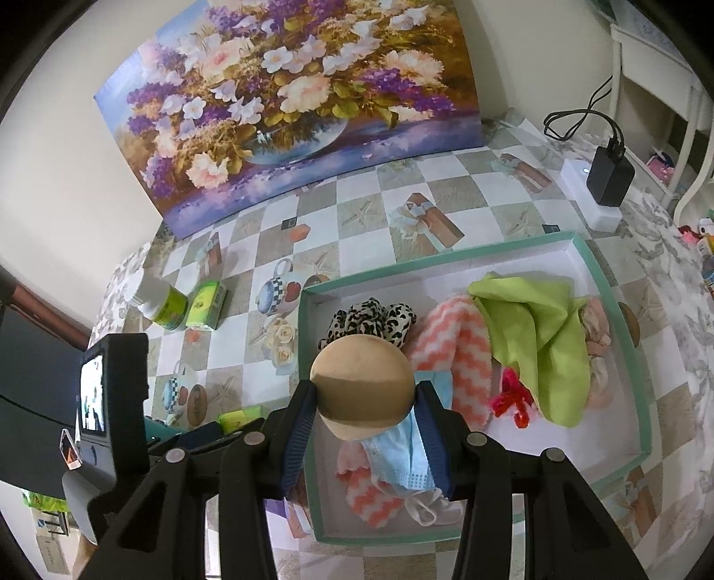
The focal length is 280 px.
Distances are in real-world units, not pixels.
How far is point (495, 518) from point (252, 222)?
45.1cm

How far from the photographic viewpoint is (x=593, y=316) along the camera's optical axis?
172 millimetres

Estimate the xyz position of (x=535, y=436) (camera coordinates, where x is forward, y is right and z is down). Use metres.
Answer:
(0.175, 0.142, 0.099)

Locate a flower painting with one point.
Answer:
[295, 98]

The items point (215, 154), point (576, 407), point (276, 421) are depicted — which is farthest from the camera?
point (215, 154)

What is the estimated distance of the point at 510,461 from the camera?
68mm

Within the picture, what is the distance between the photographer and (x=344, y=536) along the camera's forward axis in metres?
0.170

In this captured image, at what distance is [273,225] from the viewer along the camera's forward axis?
0.374 metres

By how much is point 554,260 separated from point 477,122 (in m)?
0.248

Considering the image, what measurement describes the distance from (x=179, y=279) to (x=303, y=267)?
0.260m

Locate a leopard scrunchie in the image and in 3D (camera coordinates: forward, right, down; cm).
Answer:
(371, 319), at (21.6, 0.7, 0.4)

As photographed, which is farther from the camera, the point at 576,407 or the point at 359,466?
the point at 359,466

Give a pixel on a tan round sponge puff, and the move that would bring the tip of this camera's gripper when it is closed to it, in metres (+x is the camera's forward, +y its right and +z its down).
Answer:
[363,386], offset (-0.015, -0.001, -0.006)

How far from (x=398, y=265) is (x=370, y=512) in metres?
0.214

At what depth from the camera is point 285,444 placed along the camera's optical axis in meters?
0.076

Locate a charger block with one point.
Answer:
[609,174]

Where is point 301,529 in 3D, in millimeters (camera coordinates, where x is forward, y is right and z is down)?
(191, -55, 197)

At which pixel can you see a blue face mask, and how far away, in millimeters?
[397, 464], 167 millimeters

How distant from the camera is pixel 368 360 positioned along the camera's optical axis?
116mm

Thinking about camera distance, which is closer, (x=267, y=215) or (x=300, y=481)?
(x=300, y=481)

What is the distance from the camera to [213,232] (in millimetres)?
428

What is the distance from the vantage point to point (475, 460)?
0.069 m

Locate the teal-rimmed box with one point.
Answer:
(618, 321)
